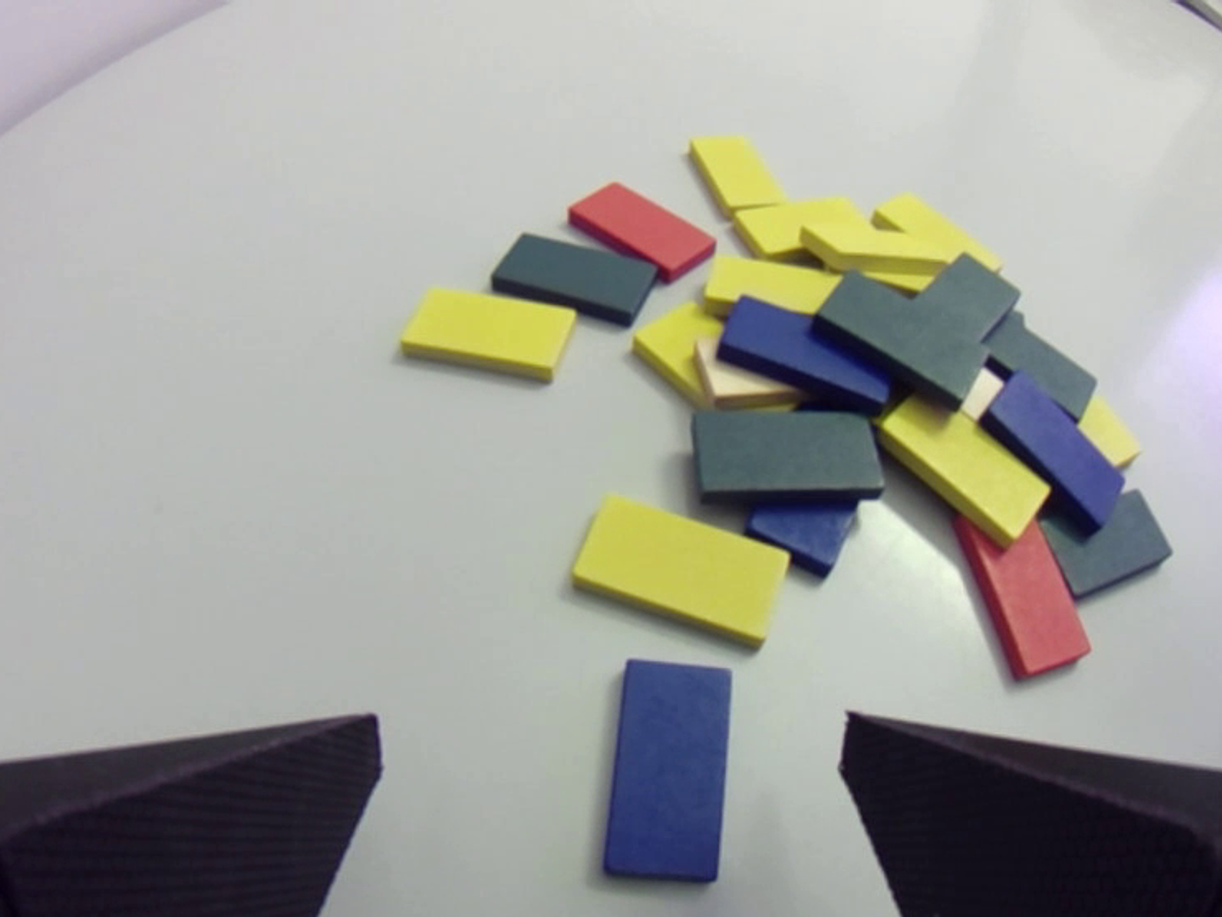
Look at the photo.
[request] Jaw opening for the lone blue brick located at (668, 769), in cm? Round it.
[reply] 2 cm
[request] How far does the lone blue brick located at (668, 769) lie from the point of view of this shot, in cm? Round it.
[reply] 14 cm
